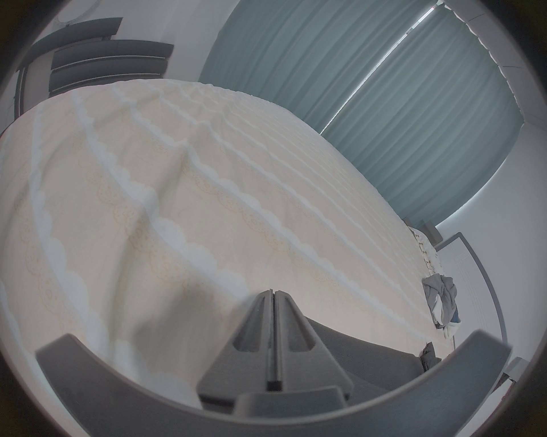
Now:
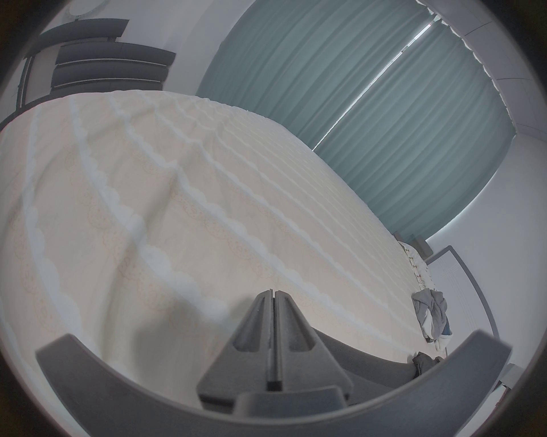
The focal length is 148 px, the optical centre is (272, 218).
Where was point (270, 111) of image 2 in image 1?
[274, 96]
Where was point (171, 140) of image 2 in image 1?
[178, 122]
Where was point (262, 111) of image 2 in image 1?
[266, 97]
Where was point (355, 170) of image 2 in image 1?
[363, 153]
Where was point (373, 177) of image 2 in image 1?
[382, 161]
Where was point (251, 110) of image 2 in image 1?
[255, 95]
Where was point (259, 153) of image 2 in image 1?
[267, 134]
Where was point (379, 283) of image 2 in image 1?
[391, 264]
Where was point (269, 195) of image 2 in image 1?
[280, 173]
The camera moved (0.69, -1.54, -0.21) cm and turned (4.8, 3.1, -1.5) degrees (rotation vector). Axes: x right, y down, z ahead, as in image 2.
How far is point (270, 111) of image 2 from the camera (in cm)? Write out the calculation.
Match in image 1: (274, 96)
Lens distortion: too large to triangulate
Depth ≈ 128.0 cm
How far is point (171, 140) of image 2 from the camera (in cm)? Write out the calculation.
Match in image 1: (178, 122)
Lens distortion: too large to triangulate
Depth ≈ 17.9 cm
